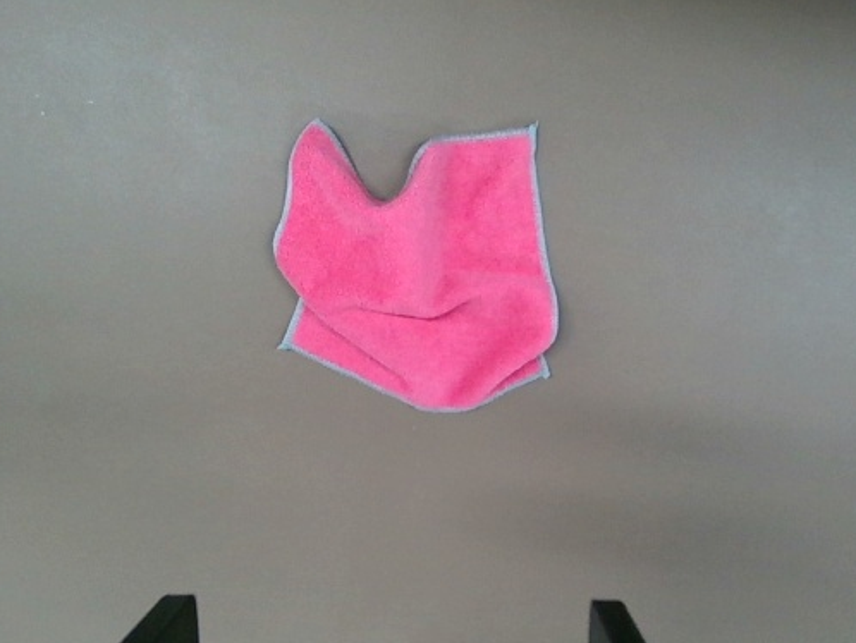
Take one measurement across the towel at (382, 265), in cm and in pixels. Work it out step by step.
Actual size ≈ 21.5 cm
Edge pixels: (277, 264), (548, 268)
Size in pixels = √((548 − 277)² + (268 − 264)²) = 271 px
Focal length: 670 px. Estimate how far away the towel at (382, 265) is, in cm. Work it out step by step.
Depth = focal length × actual size / size in pixels = 670 × 21.5 / 271 = 53.2 cm
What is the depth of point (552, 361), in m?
0.548
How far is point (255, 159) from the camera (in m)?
0.517
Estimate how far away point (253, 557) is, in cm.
58.1
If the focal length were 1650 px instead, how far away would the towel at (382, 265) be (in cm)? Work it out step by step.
Depth = focal length × actual size / size in pixels = 1650 × 21.5 / 271 = 130.9 cm
